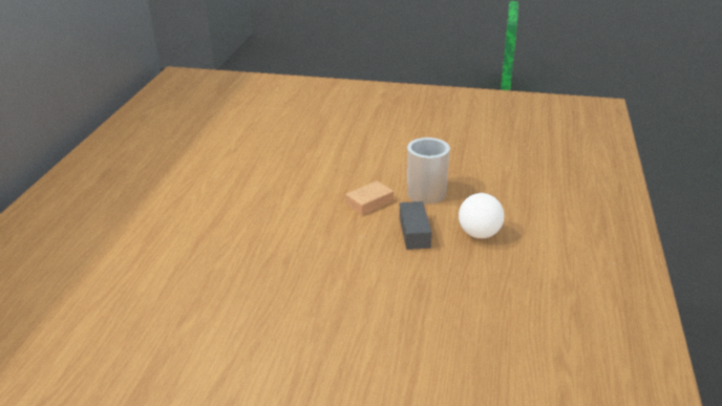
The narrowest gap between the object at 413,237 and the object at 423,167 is 32 millimeters.
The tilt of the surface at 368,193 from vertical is 90°.
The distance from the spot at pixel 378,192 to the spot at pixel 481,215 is 162 millimeters.
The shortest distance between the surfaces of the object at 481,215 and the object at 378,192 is 107 millimeters.
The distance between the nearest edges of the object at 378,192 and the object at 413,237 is 36 millimeters.
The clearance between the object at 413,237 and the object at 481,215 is 39 millimeters.
